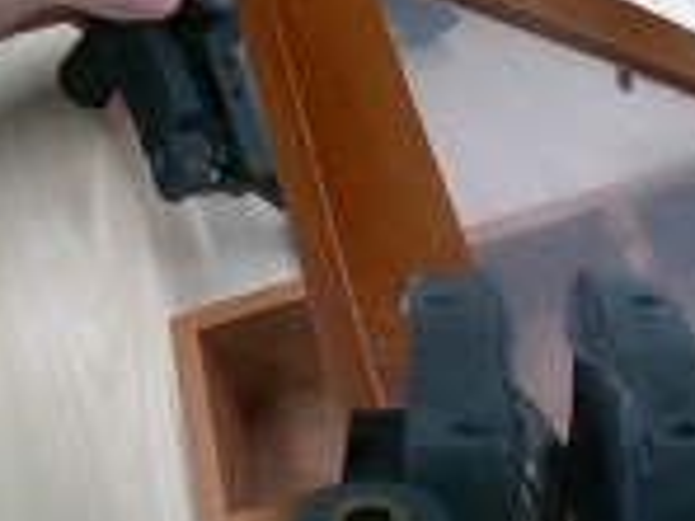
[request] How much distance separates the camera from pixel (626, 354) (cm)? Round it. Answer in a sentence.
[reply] Pixel (626, 354) is at a depth of 9 centimeters.
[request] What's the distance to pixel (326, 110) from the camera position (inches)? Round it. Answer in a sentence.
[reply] Pixel (326, 110) is at a depth of 7 inches.
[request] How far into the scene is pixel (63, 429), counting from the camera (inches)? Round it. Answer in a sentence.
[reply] The estimated depth of pixel (63, 429) from the camera is 13 inches.
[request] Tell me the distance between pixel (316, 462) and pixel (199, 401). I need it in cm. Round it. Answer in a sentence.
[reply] As the crow flies, pixel (316, 462) to pixel (199, 401) is 5 centimeters.
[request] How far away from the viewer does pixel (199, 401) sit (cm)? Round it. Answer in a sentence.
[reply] Looking through the camera, pixel (199, 401) is about 27 centimeters away.
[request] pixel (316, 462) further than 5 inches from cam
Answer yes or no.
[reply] yes
